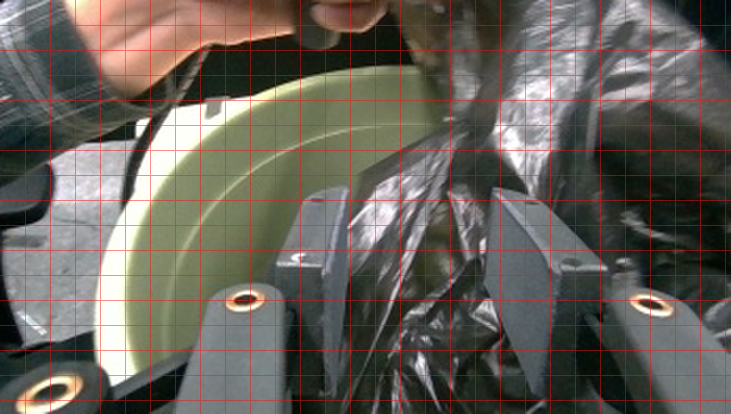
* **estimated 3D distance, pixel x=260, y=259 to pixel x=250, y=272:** 0.4 in
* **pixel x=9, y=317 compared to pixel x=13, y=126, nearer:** Pixel x=13, y=126
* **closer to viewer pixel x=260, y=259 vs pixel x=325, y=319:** Pixel x=325, y=319
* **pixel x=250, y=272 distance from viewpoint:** 9.2 in
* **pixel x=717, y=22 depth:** 50.2 in
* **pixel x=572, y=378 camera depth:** 3.1 in
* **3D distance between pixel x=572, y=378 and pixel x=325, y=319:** 1.7 in
